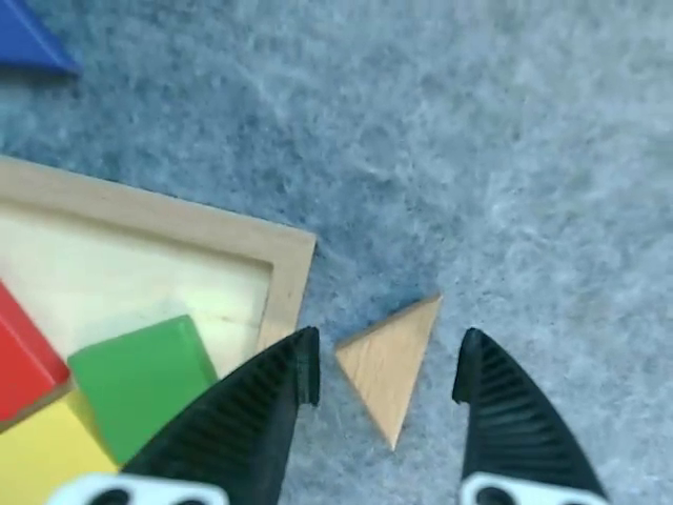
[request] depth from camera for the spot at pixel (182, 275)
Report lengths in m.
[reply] 0.135 m
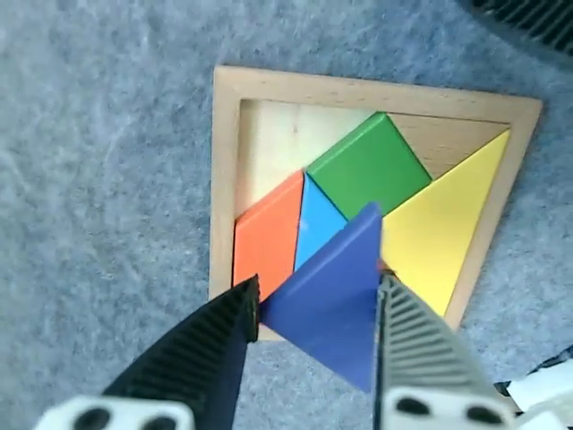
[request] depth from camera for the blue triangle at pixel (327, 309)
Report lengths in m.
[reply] 0.123 m
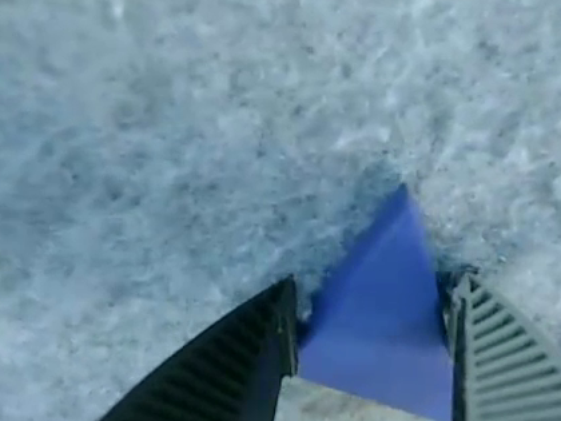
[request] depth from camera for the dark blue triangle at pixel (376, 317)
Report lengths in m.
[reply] 0.114 m
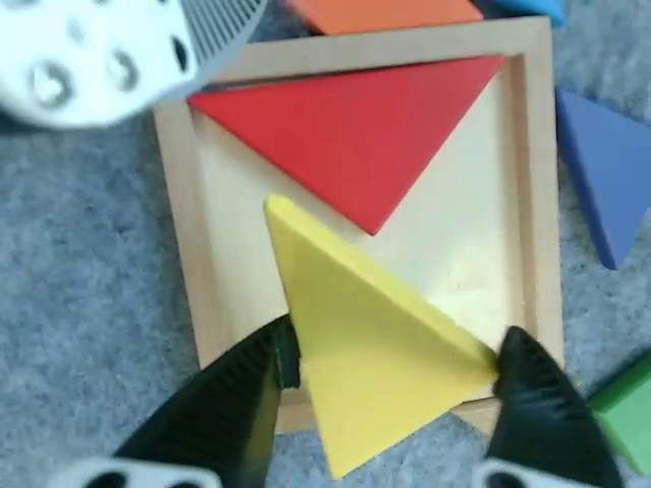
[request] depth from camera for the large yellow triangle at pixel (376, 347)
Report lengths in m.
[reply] 0.107 m
